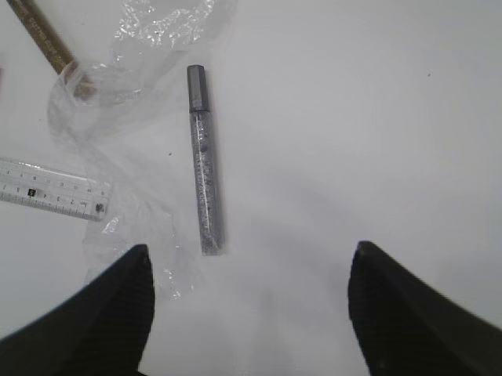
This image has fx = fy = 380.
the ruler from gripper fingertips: 22.4cm
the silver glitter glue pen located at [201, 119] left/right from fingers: 2.9cm left
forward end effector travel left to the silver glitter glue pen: 15.3cm
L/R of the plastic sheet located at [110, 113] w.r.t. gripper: Left
